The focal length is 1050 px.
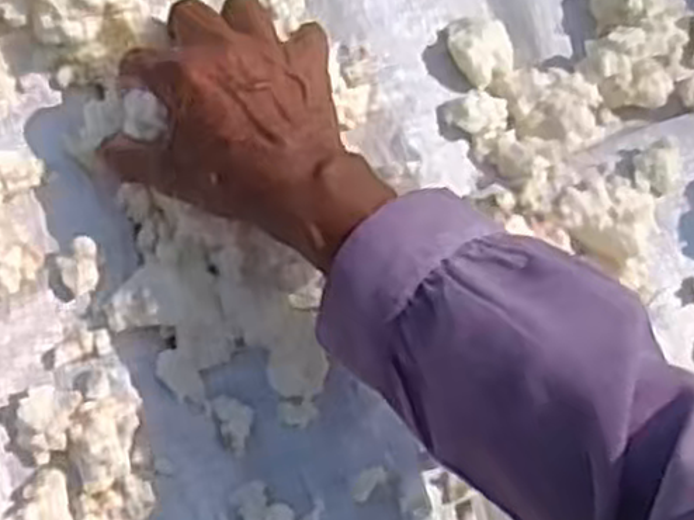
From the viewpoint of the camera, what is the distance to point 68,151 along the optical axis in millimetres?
571

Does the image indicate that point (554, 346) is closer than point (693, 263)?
Yes

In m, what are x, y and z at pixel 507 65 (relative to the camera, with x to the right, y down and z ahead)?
(0.093, -0.113, 0.602)

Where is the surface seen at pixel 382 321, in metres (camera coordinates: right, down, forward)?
(0.015, 0.025, 0.433)

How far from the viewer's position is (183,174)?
49.4 centimetres

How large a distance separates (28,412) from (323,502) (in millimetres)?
150

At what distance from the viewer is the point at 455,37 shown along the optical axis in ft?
1.95

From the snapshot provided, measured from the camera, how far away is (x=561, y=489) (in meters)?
0.38

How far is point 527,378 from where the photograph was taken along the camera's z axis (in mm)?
387

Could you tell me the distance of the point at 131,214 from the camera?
0.57m

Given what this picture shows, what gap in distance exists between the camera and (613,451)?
1.194 feet

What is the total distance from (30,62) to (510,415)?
345 mm

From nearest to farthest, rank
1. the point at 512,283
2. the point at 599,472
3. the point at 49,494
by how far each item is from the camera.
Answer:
the point at 599,472
the point at 512,283
the point at 49,494

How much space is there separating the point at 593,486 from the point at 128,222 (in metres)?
0.30

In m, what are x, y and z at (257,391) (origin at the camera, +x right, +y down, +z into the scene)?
(-0.046, 0.067, 0.542)

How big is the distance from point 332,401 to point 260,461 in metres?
0.05

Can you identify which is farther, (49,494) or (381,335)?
(49,494)

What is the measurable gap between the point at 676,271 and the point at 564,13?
172 mm

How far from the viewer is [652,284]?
567 millimetres

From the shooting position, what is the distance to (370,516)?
516 millimetres

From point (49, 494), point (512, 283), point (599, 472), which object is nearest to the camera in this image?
point (599, 472)

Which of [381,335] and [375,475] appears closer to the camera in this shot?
[381,335]

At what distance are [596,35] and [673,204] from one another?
11.8cm
